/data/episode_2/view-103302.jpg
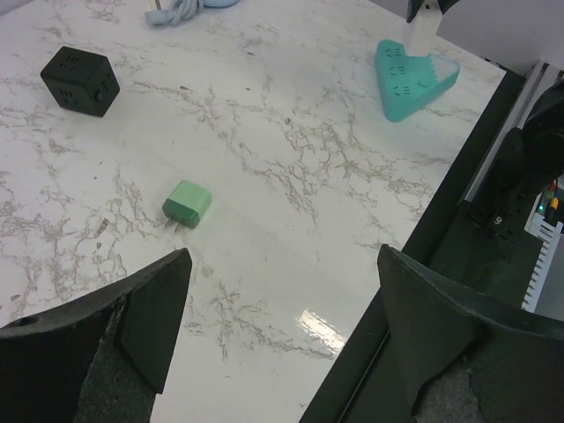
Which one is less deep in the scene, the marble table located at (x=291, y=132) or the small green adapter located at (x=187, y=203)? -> The small green adapter
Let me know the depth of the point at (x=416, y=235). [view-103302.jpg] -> 17.3 in
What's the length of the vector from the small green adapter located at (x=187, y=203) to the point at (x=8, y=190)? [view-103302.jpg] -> 8.6 in
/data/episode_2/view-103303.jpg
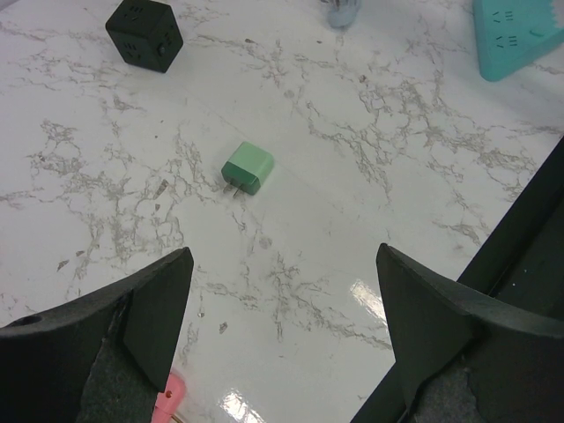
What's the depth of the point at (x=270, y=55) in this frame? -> 17.9 in
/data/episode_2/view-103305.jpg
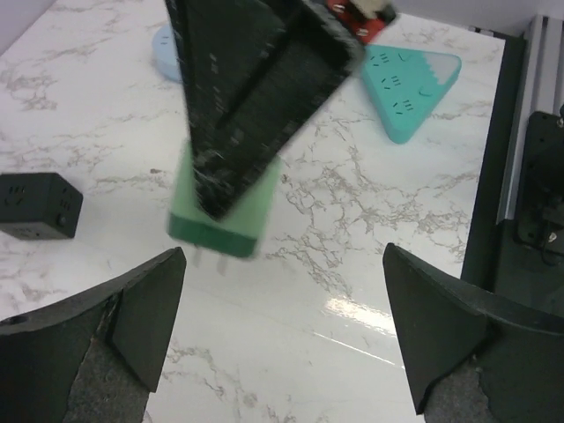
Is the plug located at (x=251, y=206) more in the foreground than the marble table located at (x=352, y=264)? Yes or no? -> Yes
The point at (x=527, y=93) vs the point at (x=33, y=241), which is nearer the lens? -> The point at (x=33, y=241)
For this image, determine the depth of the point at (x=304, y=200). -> 16.4 in
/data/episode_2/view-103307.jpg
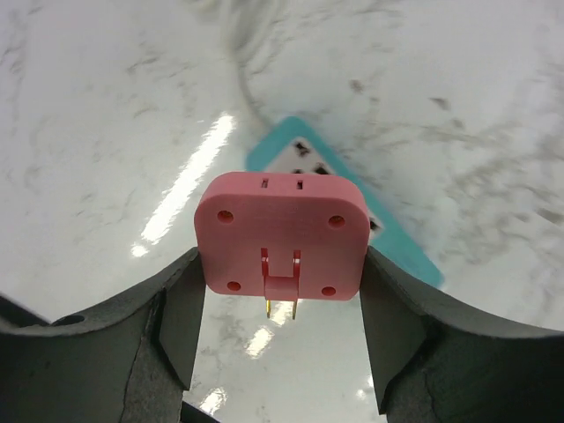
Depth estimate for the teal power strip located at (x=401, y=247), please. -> 9.2 in
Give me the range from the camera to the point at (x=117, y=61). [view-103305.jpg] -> 20.0 in
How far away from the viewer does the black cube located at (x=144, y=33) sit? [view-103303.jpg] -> 15.6 in
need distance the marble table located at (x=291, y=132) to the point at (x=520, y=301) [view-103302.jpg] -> 14.1 in
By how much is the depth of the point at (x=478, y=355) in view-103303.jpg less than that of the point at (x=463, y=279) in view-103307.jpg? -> 8.1 in
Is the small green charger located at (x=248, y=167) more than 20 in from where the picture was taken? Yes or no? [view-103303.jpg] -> No
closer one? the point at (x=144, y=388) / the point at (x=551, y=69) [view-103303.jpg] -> The point at (x=144, y=388)
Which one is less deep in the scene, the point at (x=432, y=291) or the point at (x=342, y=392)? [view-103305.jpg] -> The point at (x=432, y=291)
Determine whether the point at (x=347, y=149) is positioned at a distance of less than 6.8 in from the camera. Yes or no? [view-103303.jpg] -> No
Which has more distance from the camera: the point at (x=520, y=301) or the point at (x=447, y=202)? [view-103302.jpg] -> The point at (x=447, y=202)
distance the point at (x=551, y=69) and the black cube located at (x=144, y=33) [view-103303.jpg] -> 19.9 in
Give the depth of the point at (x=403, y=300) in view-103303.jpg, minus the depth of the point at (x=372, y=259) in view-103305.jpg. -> -10.9 in
